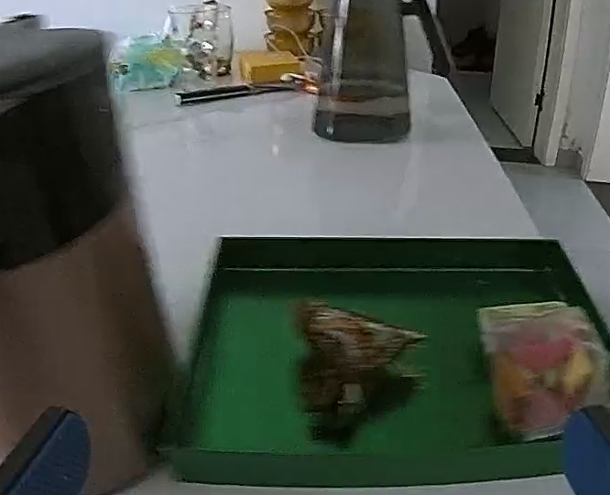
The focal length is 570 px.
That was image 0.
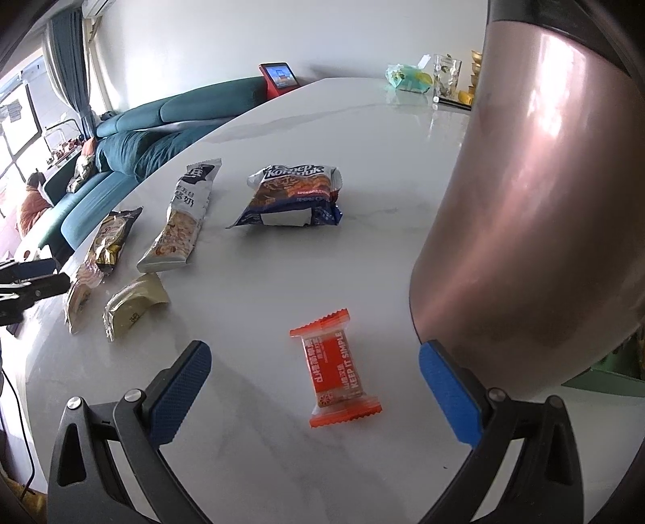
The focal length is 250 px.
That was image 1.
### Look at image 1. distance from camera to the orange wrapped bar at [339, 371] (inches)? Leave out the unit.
4.7

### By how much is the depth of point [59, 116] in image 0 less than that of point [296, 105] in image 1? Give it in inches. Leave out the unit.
9.4

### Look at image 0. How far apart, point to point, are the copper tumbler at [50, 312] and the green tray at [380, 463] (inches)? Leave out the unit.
7.5

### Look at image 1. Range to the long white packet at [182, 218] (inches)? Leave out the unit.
7.6

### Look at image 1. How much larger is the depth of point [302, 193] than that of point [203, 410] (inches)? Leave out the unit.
2.4

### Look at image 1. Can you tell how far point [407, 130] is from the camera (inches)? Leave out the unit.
13.3

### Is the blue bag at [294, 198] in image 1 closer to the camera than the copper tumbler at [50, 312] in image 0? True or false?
True.

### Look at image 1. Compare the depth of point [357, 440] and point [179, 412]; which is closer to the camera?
point [179, 412]

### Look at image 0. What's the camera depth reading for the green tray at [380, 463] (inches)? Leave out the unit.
11.7

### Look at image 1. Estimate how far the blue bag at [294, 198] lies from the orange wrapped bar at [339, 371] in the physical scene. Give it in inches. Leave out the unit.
4.8

